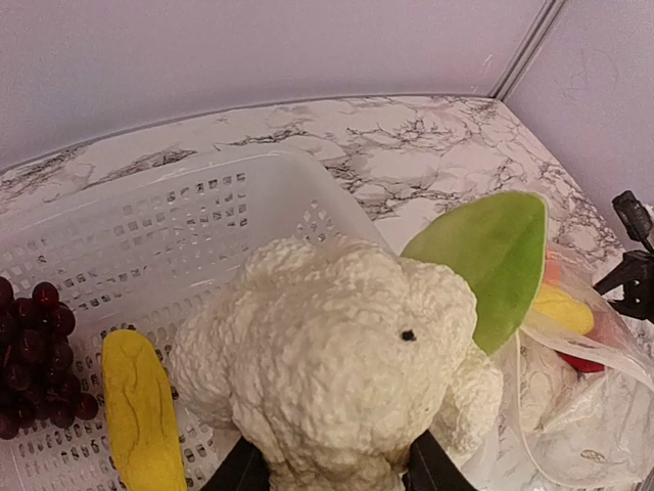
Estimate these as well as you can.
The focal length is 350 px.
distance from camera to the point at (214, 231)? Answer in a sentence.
Seen from the camera, the point at (214, 231) lies at a depth of 25.7 cm.
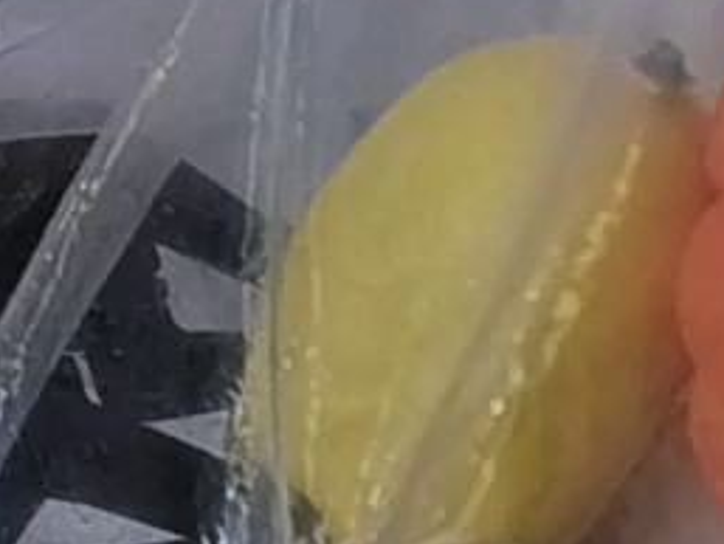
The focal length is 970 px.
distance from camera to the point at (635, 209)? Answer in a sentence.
Seen from the camera, the point at (635, 209) lies at a depth of 11.8 cm.
